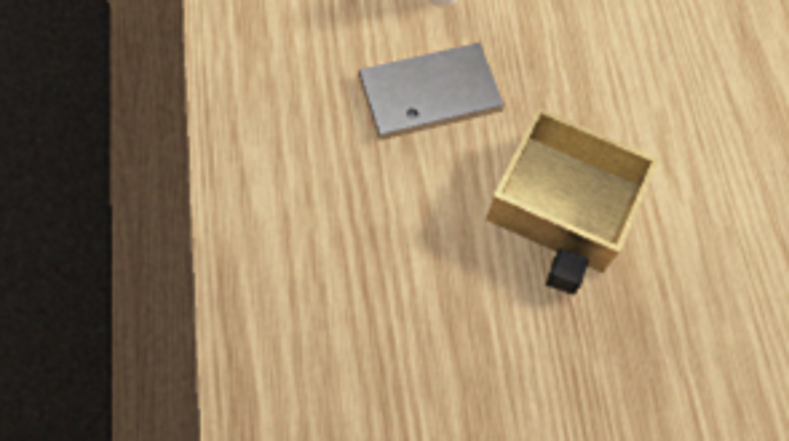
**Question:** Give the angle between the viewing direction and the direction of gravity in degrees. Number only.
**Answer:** 24

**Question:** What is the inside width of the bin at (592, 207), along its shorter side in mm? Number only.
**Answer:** 90

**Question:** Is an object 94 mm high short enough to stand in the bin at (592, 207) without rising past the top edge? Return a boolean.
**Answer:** false

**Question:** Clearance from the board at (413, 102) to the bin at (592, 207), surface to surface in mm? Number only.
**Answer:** 33

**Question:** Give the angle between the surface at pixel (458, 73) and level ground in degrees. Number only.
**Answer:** 0

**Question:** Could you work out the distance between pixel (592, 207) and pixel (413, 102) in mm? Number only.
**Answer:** 193

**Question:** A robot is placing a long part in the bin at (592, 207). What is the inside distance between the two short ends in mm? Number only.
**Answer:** 106

